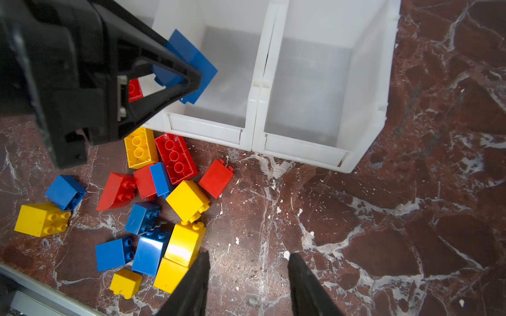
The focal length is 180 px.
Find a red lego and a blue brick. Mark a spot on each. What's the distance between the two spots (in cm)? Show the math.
Red lego: pixel (218, 174), depth ≈ 23.7 cm
Blue brick: pixel (145, 212), depth ≈ 22.3 cm
Offset in the image plane ≈ 9.9 cm
Depth offset = 23.7 − 22.3 = 1.4 cm
Straight-line distance = √(offset in the image plane² + depth offset²) = √(9.9² + 1.4²) = 10.0 cm
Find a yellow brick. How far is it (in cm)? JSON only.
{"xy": [43, 220], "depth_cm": 23.2}
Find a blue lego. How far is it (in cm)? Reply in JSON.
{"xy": [66, 192], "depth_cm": 25.1}
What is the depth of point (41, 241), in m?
0.26
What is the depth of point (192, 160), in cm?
24.9
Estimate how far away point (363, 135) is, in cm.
18.2
